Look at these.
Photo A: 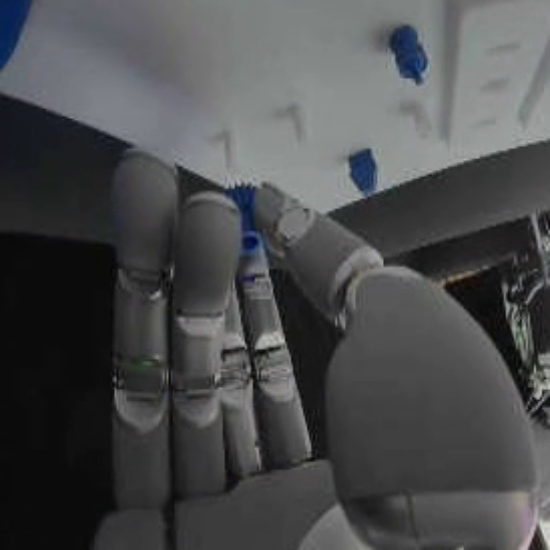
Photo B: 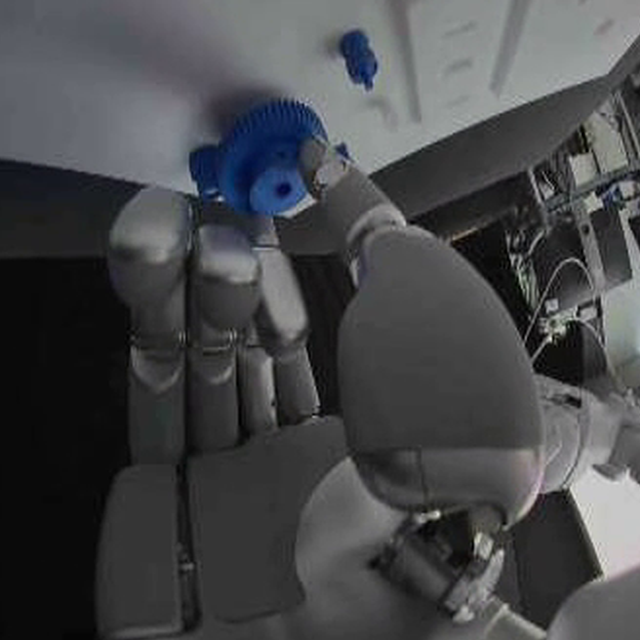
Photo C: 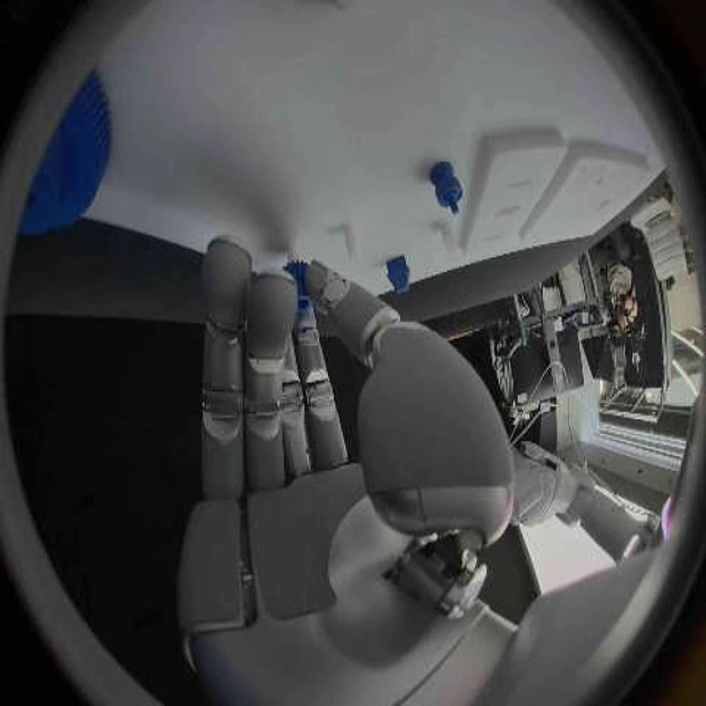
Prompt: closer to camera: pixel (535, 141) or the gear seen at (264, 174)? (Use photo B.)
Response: gear seen at (264, 174)

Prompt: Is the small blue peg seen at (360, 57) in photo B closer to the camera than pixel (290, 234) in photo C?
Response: yes

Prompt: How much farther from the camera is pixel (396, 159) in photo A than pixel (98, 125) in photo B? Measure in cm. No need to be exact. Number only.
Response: 12

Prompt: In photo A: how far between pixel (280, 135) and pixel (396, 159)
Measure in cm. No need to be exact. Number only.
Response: 10

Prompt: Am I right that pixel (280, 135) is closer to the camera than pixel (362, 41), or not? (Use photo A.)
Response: no

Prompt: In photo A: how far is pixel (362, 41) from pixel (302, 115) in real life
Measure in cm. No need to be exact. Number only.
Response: 5

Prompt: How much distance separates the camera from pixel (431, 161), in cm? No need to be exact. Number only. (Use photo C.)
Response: 7

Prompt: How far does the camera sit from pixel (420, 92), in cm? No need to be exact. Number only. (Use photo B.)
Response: 12

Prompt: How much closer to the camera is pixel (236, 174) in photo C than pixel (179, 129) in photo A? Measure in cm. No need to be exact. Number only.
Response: 7

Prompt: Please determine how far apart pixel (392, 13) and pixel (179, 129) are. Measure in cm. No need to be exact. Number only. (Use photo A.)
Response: 11

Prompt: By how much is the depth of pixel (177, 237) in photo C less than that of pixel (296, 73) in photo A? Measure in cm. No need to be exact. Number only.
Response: 4

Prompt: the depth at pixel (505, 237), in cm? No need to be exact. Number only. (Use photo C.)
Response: 14

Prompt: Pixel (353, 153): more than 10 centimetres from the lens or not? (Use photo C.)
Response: no

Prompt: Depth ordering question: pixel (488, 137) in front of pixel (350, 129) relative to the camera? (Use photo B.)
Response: no

